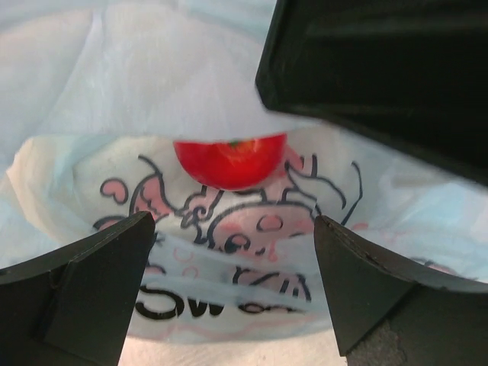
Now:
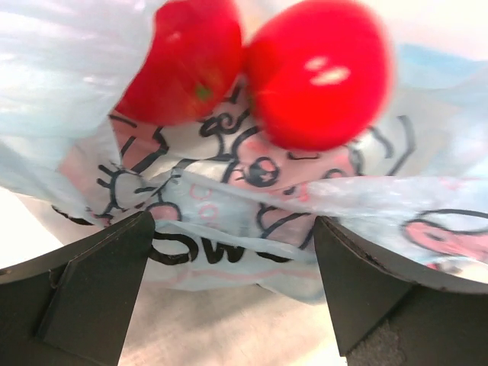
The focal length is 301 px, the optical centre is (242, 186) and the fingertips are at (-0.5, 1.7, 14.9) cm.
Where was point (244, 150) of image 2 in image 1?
[218, 231]
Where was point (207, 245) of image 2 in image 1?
[192, 301]
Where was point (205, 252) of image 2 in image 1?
[190, 307]
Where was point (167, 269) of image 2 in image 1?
[157, 324]
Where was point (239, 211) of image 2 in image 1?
[217, 273]
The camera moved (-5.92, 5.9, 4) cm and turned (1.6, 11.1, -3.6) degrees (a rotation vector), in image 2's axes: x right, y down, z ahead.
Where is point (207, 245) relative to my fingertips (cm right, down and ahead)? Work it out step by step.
Match in image 1: (192, 301)
Lens distortion: small
Without the rotation = (192, 301) rotated by (-1.6, -11.1, 3.6) degrees = (120, 312)
Parallax in x = 120 - 207 = -87 px
Pixels from centre = 120 - 242 = -122 px
Depth = (focal length · move right - pixels from centre · move ahead) / parallax = (301 · (-5.92) - (-122) · 4) / (-87) = (-1781.92 - (-488)) / (-87) = -1293.92 / (-87) = 14.9 cm
Right of the camera = (x - centre x) · depth / focal length = (207 - 242) · 14.9 / 301 = -1.7 cm
Down from the camera = (y - centre y) · depth / focal length = (245 - 186) · 14.9 / 301 = 2.9 cm
From the fingertips = (right, down, depth) - fingertips = (-1.7, 2.9, 14.9) - (-0.5, 1.7, 14.9) = (-1.2, 1.2, 0.0) cm
Between the fingers? yes
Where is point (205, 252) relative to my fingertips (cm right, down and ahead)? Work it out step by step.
Match in image 1: (190, 307)
Lens distortion: small
Without the rotation = (190, 307) rotated by (-1.6, -11.1, 3.6) degrees = (117, 319)
Parallax in x = 117 - 205 = -88 px
Pixels from centre = 117 - 242 = -125 px
Depth = (focal length · move right - pixels from centre · move ahead) / parallax = (301 · (-5.92) - (-125) · 4) / (-88) = (-1781.92 - (-500)) / (-88) = -1281.92 / (-88) = 14.6 cm
Right of the camera = (x - centre x) · depth / focal length = (205 - 242) · 14.6 / 301 = -1.8 cm
Down from the camera = (y - centre y) · depth / focal length = (252 - 186) · 14.6 / 301 = 3.2 cm
From the fingertips = (right, down, depth) - fingertips = (-1.8, 3.2, 14.6) - (-0.5, 1.7, 14.9) = (-1.3, 1.5, -0.3) cm
Between the fingers? yes
